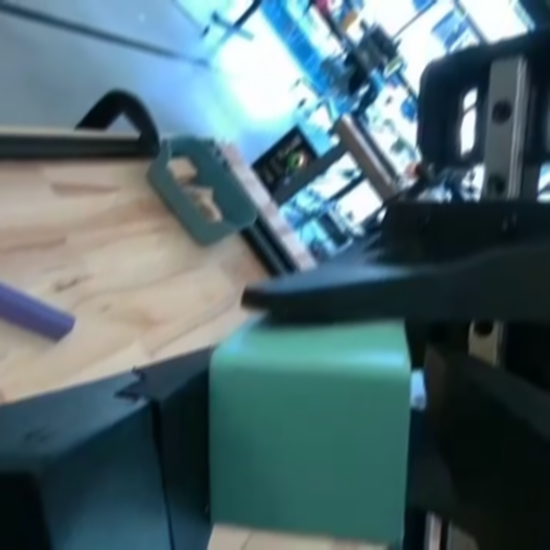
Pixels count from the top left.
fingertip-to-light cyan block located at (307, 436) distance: 2.9 centimetres
